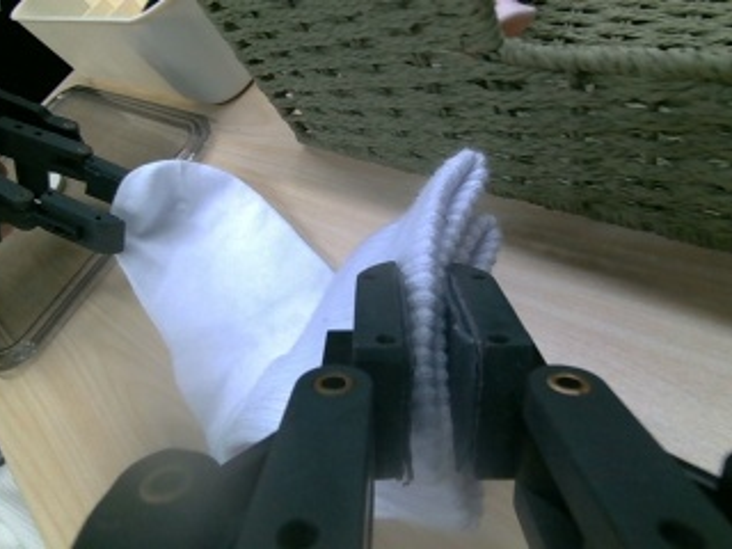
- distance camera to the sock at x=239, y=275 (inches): 9.4
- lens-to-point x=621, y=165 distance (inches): 5.9
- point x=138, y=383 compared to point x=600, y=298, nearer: point x=600, y=298
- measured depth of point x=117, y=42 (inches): 13.4
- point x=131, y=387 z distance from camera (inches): 9.7
